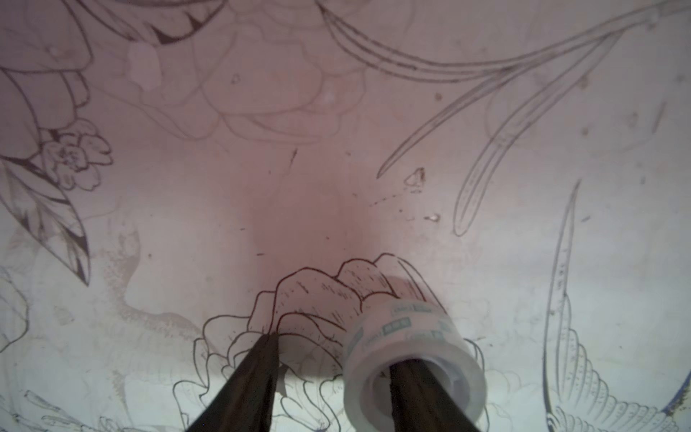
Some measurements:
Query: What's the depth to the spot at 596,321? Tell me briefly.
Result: It's 9.0 cm away.
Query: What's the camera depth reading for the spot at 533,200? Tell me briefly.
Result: Maybe 7.8 cm.
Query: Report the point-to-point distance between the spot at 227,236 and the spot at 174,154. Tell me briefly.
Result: 2.9 cm
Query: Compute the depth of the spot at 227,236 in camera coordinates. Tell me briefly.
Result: Estimated at 8.4 cm.
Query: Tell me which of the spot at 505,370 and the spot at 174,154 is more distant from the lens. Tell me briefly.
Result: My answer is the spot at 505,370.
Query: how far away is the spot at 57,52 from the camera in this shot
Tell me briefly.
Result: Estimated at 7.0 cm.
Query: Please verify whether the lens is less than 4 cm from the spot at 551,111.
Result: No.
